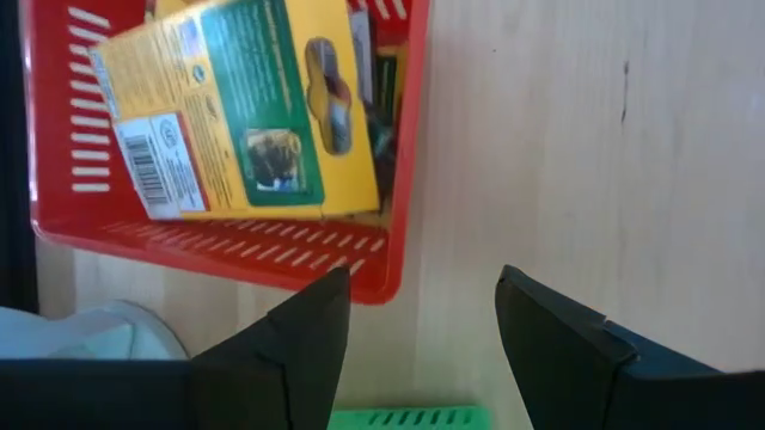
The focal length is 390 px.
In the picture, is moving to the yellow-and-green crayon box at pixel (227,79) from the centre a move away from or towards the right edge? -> Away from.
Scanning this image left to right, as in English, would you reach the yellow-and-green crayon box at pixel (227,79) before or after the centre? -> Before.
